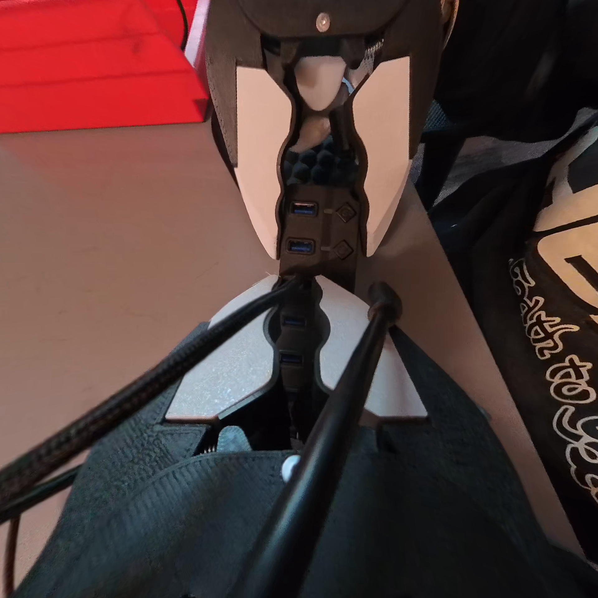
Determine whether pixel column 112, row 297 is located at a distance greater than 20 in from the camera. True or false? False
Camera-to-pixel column 543, row 488 range? In inches, please. A rough figure will do. 6 in
depth of pixel column 194, row 177 relative to pixel column 434, row 28, how much more
In inches, please. A rough figure will do. 5 in
i need the depth for pixel column 590, row 447
In inches, please. A rough figure will do. 6 in
What depth does the camera see pixel column 450, row 175 at? In inches, please. A rough figure will do. 41 in
